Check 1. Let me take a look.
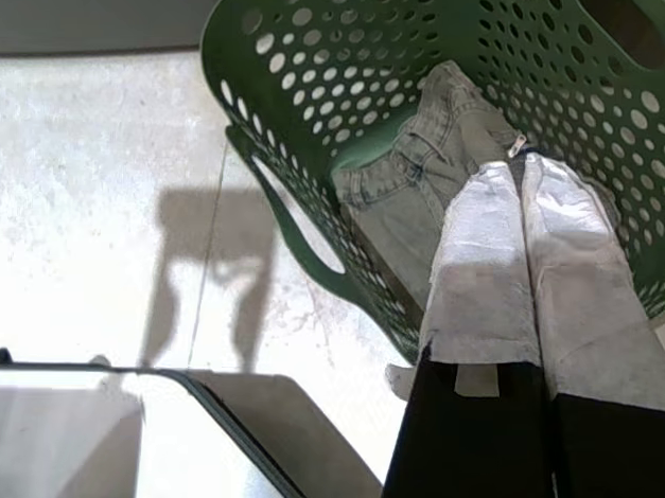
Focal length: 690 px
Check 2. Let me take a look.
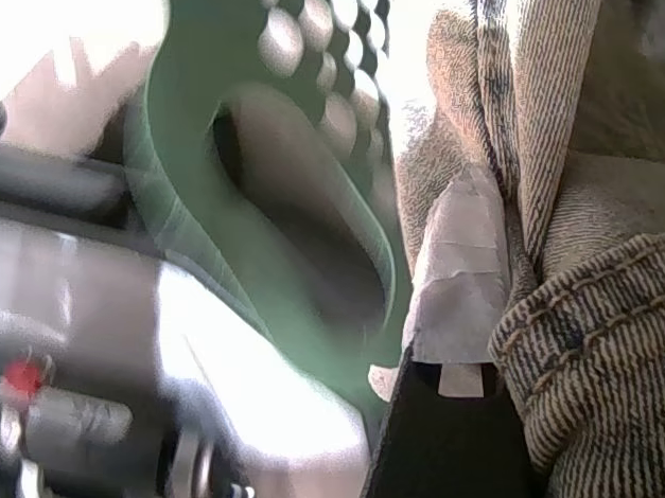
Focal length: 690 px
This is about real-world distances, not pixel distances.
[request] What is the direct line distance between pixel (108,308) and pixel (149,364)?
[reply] ~44 mm
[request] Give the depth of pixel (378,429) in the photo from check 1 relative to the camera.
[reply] ~729 mm
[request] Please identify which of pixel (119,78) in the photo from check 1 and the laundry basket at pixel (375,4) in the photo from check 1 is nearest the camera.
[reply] the laundry basket at pixel (375,4) in the photo from check 1
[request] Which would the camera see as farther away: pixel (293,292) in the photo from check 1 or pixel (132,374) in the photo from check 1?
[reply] pixel (293,292) in the photo from check 1
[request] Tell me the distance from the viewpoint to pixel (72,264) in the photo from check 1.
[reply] ~843 mm
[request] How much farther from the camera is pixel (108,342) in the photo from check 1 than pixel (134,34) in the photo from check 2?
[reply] 209 mm
